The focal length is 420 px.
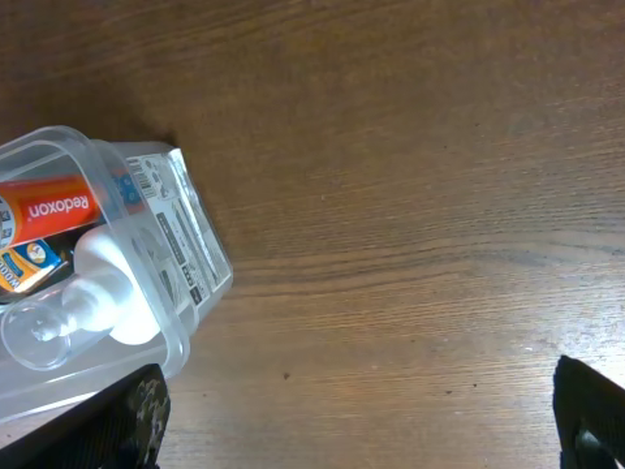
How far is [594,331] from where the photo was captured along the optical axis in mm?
265

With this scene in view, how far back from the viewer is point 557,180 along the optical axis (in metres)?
0.246

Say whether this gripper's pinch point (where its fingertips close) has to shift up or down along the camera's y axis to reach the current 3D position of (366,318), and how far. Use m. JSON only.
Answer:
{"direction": "down", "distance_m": 0.025}

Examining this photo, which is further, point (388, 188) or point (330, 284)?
point (330, 284)

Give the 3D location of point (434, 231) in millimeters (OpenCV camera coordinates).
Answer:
(80, -2, 270)

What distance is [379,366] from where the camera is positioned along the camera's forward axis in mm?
306

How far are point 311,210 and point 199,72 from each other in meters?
0.114

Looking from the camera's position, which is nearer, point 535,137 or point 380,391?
point 535,137

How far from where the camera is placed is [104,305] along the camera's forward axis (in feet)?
0.640

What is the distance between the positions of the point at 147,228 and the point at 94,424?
165 mm

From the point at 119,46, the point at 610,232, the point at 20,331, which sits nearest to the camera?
the point at 20,331

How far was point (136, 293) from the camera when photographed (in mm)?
208

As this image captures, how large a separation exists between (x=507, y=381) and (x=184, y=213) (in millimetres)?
247

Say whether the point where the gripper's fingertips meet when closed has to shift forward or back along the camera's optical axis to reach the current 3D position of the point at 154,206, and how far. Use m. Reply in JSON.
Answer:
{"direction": "forward", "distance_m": 0.144}

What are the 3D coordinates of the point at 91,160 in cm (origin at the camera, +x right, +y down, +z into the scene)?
(-10.1, -3.4, 20.2)

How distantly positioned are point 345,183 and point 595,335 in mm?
195

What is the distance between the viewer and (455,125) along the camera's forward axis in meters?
0.250

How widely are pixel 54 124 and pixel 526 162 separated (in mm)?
319

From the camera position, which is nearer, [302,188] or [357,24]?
[357,24]

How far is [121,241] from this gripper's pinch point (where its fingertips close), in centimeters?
15.0

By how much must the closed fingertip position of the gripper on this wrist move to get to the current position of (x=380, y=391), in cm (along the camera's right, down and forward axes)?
(4.4, 8.2, 21.6)

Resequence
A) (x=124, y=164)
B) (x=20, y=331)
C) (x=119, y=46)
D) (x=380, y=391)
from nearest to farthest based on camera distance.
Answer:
(x=20, y=331) < (x=124, y=164) < (x=119, y=46) < (x=380, y=391)

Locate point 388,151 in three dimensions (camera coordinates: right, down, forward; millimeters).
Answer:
(48, -52, 263)

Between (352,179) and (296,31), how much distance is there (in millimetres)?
95

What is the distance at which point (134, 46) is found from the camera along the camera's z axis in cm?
28.1

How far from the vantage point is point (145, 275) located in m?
0.208

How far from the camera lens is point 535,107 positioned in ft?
0.781
